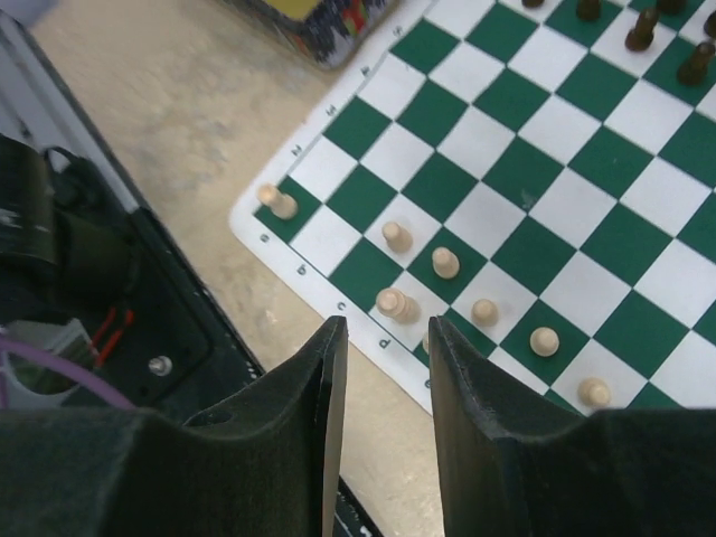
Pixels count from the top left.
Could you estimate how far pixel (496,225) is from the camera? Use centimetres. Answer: 29.6
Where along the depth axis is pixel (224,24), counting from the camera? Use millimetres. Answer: 394
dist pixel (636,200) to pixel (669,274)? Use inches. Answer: 1.8
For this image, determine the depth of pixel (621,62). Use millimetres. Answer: 294
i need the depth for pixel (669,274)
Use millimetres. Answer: 261
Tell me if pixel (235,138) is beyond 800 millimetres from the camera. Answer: no
